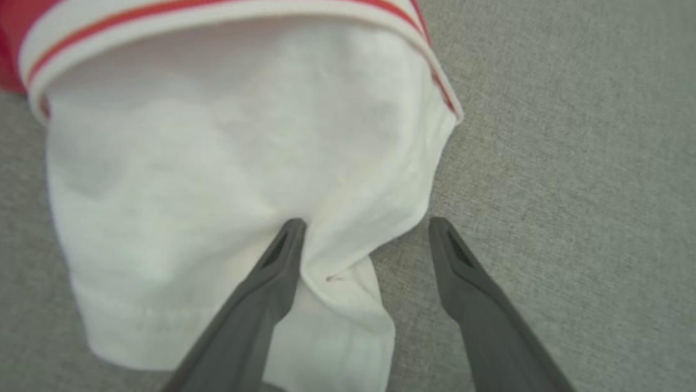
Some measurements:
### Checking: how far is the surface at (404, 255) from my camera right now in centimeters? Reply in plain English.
Depth: 10.5 cm.

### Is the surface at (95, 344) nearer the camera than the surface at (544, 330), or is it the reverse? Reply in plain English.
I'd say the surface at (95, 344).

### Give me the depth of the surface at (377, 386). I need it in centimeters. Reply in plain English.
Maybe 9.2 cm.

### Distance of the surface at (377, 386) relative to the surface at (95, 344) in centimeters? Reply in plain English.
7.7 cm

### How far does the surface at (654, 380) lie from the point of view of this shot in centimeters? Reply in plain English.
Its depth is about 10.7 cm.

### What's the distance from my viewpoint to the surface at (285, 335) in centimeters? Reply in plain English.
It's roughly 9.1 cm from the lens.

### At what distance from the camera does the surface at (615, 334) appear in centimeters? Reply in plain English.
Looks like 10.9 cm.

